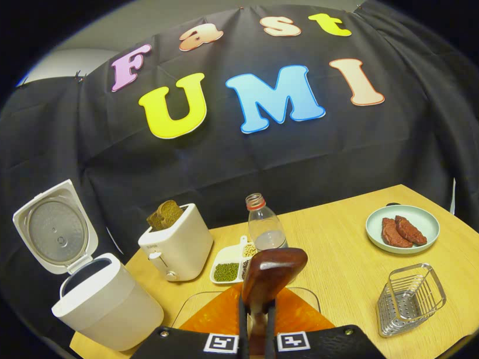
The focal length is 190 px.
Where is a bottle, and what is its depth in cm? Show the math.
Pixel: (265, 226)
Edges: (248, 226), (277, 218)
Size in the image = sqrt((277 - 248)**2 + (226 - 218)**2) = 30 px
Physical size ~ 5.5 cm
Distance = focal length * physical size / size in the image = 190 * 5.5 / 30 = 34.8 cm
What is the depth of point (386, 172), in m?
0.64
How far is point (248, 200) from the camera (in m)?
0.33
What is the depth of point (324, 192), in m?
0.74
